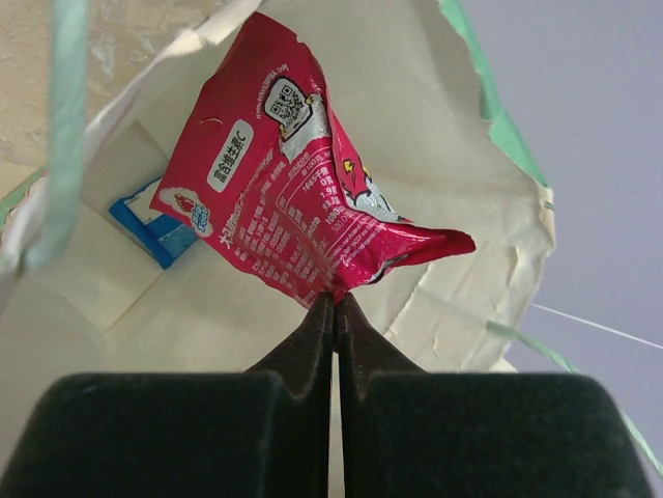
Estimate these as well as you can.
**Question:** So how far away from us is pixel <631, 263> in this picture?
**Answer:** Roughly 0.485 m.

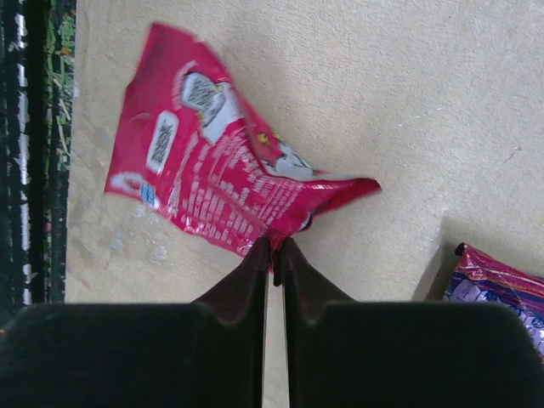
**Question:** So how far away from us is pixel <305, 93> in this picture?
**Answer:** Roughly 0.130 m.

